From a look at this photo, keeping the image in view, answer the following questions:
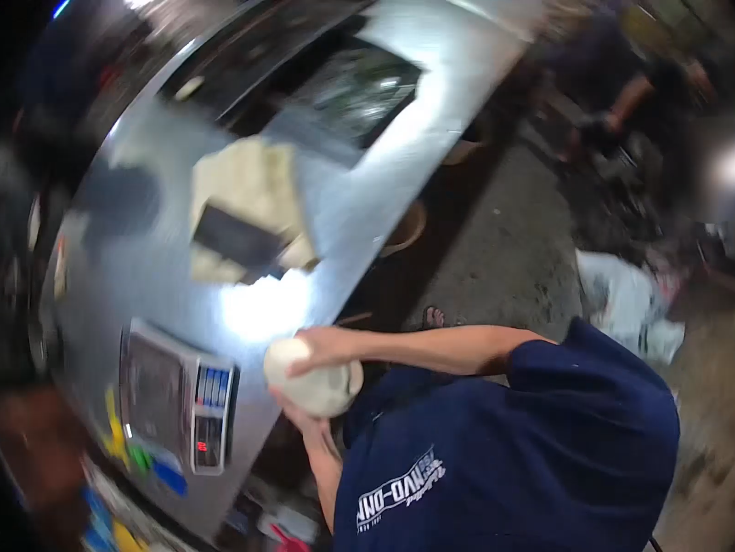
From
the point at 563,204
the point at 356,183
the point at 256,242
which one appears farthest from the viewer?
the point at 563,204

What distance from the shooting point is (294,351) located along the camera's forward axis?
0.467m

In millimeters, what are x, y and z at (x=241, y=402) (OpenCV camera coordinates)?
(-320, 308, 601)

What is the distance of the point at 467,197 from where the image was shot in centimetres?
157.1

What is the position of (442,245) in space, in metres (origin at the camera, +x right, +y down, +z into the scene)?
(0.424, -0.177, 1.569)

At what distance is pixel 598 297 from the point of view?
1.236m

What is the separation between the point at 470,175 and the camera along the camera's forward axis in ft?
5.135

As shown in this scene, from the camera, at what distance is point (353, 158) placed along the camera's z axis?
2.262 ft

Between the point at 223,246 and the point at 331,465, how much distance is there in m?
0.490

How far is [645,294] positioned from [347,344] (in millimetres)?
1958

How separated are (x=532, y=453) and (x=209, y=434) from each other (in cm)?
69.0

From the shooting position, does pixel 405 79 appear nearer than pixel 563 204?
Yes

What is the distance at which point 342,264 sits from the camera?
667 mm

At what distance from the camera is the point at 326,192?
2.228 ft

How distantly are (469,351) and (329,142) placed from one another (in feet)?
2.006

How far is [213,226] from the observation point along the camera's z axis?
536mm

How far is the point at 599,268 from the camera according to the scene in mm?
1296

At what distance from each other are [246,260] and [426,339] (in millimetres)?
417

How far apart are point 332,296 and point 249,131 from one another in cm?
49.6

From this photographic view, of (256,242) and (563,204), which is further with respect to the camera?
(563,204)

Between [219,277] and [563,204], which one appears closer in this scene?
[219,277]

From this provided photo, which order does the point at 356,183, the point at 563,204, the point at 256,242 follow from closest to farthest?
the point at 256,242 → the point at 356,183 → the point at 563,204

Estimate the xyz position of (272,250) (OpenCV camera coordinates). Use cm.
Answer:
(-20.5, -5.6, 58.6)
